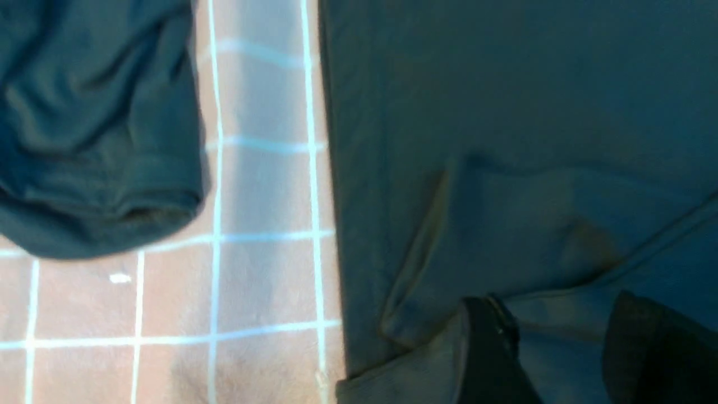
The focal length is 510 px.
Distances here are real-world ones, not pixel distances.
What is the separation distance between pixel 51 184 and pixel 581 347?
0.797ft

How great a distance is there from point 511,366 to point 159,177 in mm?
168

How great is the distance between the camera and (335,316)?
0.744ft

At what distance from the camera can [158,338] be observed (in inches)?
8.49

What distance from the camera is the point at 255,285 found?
22.4 cm

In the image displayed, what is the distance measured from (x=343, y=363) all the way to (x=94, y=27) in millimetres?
187

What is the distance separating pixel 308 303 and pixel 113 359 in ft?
0.292

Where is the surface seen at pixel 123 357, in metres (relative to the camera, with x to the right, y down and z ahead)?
(-0.105, 0.066, 0.225)

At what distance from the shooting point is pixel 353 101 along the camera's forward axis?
9.21 inches

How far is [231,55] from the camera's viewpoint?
8.70 inches

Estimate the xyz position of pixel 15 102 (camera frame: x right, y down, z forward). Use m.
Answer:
(-0.156, -0.047, 0.229)

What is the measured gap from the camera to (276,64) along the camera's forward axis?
233 millimetres

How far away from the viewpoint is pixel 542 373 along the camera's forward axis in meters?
0.217

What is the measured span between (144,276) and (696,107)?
0.846ft

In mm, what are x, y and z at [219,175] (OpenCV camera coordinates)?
(-60, -14, 216)

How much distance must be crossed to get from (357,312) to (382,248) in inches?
1.20

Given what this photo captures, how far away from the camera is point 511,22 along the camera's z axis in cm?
23.1

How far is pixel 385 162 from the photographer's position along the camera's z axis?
0.757ft
